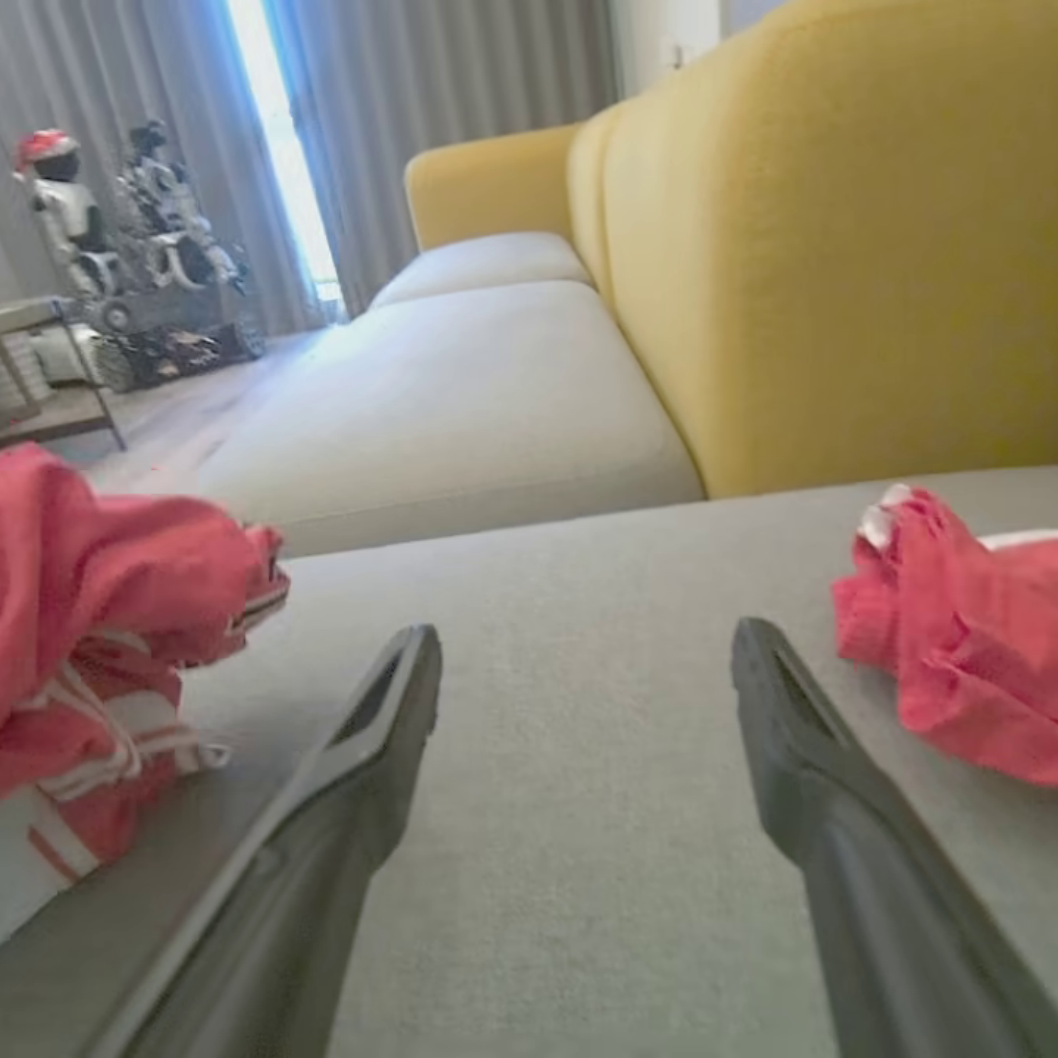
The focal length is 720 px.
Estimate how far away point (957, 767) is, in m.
0.26
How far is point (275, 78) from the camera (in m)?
3.17
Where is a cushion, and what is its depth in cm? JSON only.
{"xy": [466, 420], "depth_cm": 75.9}
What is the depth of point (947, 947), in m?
0.06
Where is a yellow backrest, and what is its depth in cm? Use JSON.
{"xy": [845, 210], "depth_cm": 52.1}
